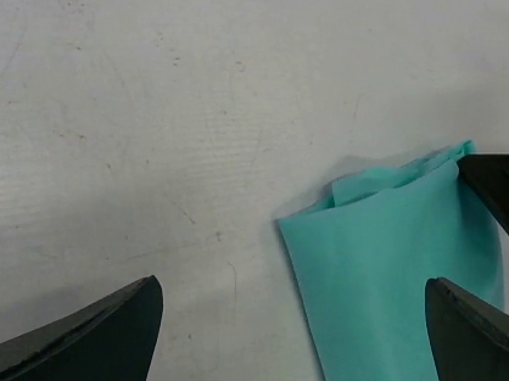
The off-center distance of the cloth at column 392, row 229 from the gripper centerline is five centimetres right.
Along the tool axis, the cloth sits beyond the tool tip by eleven centimetres.
